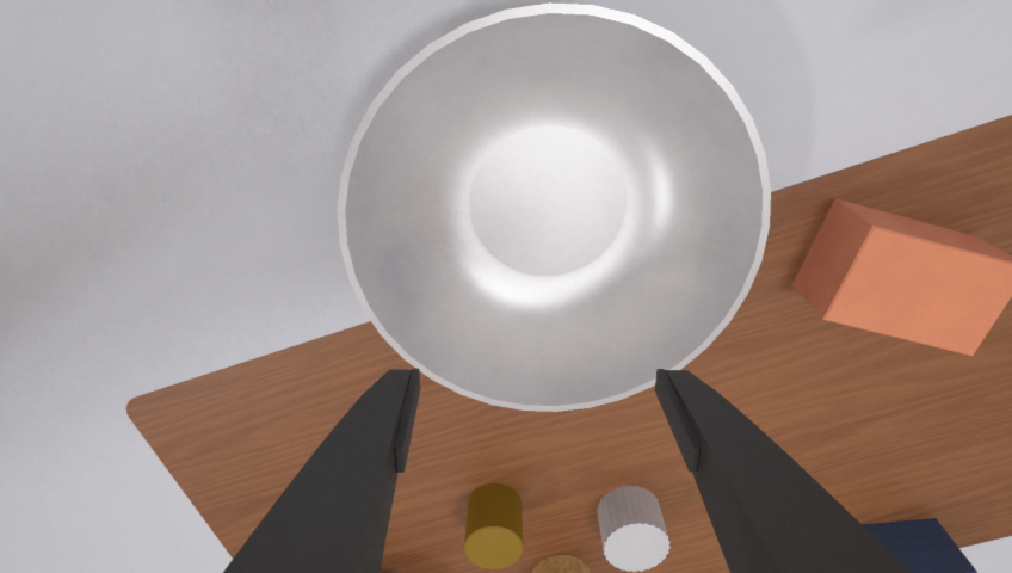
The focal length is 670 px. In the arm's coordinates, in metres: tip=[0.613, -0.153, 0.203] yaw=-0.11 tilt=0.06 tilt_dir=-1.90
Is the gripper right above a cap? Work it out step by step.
Cap: at (633, 529)
Where the gripper would land: (524, 209)
Error right in the image ≈ 0.059 m
Error up in the image ≈ -0.163 m
Image right, in the arm's axes = (cos(yaw), sin(yaw)) = (cos(-0.11), sin(-0.11)) = (0.994, -0.110)
Image up, in the arm's axes = (-sin(yaw), cos(yaw)) = (0.110, 0.994)
Move = error right × image right + error up × image up = 0.059 × (0.994, -0.110) + (-0.163) × (0.110, 0.994) = (0.041, -0.169) m
Goal = tip + move = (0.613, -0.153) + (0.041, -0.169) = (0.654, -0.322) m
Distance to move = √(0.041² + (-0.169)²) = 0.174 m
Lined up (within 0.02 m)? 0.174 ≥ 0.02, so no
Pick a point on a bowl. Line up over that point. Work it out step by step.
Bowl: at (554, 207)
Where the gripper would land: (524, 209)
Error right in the image ≈ 0.013 m
Error up in the image ≈ 0.001 m
Image right, in the arm's axes = (cos(yaw), sin(yaw)) = (cos(-0.11), sin(-0.11)) = (0.994, -0.110)
Image up, in the arm's axes = (-sin(yaw), cos(yaw)) = (0.110, 0.994)
Move = error right × image right + error up × image up = 0.013 × (0.994, -0.110) + 0.001 × (0.110, 0.994) = (0.013, 0.000) m
Goal = tip + move = (0.613, -0.153) + (0.013, 0.000) = (0.626, -0.153) m
Distance to move = √(0.013² + 0.000²) = 0.013 m
Lined up already (within 0.02 m)? 0.013 < 0.02, so yes
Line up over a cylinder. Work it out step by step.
Cylinder: at (494, 527)
Where the gripper would land: (524, 209)
Error right in the image ≈ -0.012 m
Error up in the image ≈ -0.158 m
Image right, in the arm's axes = (cos(yaw), sin(yaw)) = (cos(-0.11), sin(-0.11)) = (0.994, -0.110)
Image up, in the arm's axes = (-sin(yaw), cos(yaw)) = (0.110, 0.994)
Move = error right × image right + error up × image up = -0.012 × (0.994, -0.110) + (-0.158) × (0.110, 0.994) = (-0.029, -0.156) m
Goal = tip + move = (0.613, -0.153) + (-0.029, -0.156) = (0.584, -0.309) m
Distance to move = √((-0.029)² + (-0.156)²) = 0.159 m
Lined up already (within 0.02 m)? 0.159 ≥ 0.02, so no
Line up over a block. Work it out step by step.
Block: at (921, 546)
Where the gripper would land: (524, 209)
Error right in the image ≈ 0.218 m
Error up in the image ≈ -0.182 m
Image right, in the arm's axes = (cos(yaw), sin(yaw)) = (cos(-0.11), sin(-0.11)) = (0.994, -0.110)
Image up, in the arm's axes = (-sin(yaw), cos(yaw)) = (0.110, 0.994)
Move = error right × image right + error up × image up = 0.218 × (0.994, -0.110) + (-0.182) × (0.110, 0.994) = (0.197, -0.205) m
Goal = tip + move = (0.613, -0.153) + (0.197, -0.205) = (0.810, -0.358) m
Distance to move = √(0.197² + (-0.205)²) = 0.284 m
Lined up already (within 0.02 m)? 0.284 ≥ 0.02, so no
